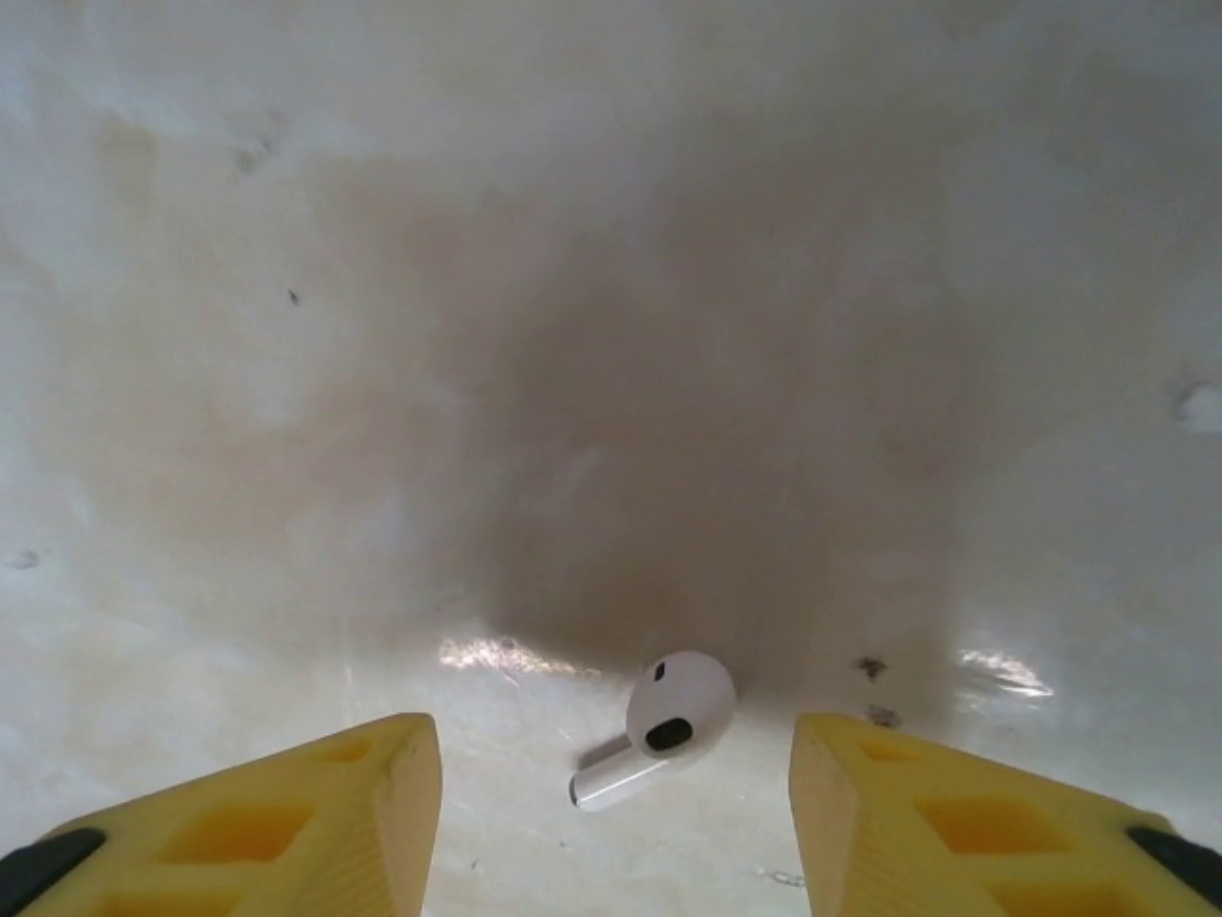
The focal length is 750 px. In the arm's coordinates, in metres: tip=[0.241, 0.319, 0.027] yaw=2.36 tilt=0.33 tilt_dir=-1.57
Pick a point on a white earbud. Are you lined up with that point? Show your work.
White earbud: pixel (680, 705)
Where the gripper would land: (641, 688)
Gap right in the picture ≈ 0.006 m
Gap up in the picture ≈ -0.001 m
Picture right, in the arm's axes = (cos(yaw), sin(yaw)) = (cos(2.36), sin(2.36)) = (-0.710, 0.704)
Picture up, in the arm's axes = (-sin(yaw), cos(yaw)) = (-0.704, -0.710)
Move = gap right × picture right + gap up × picture up = 0.006 × (-0.710, 0.704) + (-0.001) × (-0.704, -0.710) = (-0.004, 0.005) m
Goal = tip + move = (0.241, 0.319) + (-0.004, 0.005) = (0.237, 0.324) m
Length of the move = √((-0.004)² + 0.005²) = 0.006 m
Lined up (within 0.02 m)? 0.006 < 0.02, so yes
